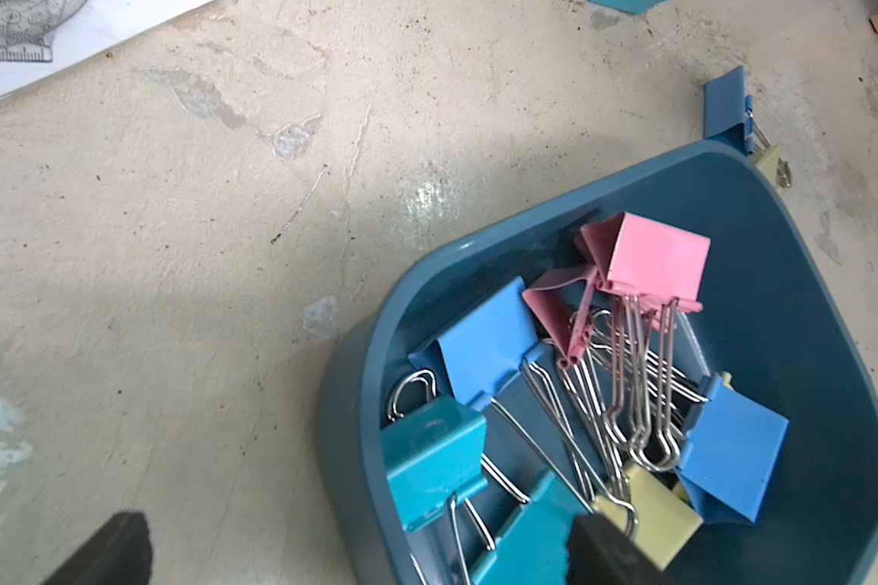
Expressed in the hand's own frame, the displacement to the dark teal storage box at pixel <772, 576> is 154 millimeters to the right, 105 millimeters down and 59 millimeters forward.
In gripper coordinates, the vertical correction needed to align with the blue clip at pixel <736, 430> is 73 millimeters down.
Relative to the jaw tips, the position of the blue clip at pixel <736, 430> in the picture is higher.
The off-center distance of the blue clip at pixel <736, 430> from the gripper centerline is 154 millimeters to the right.
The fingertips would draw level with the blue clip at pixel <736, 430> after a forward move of 98 millimeters.
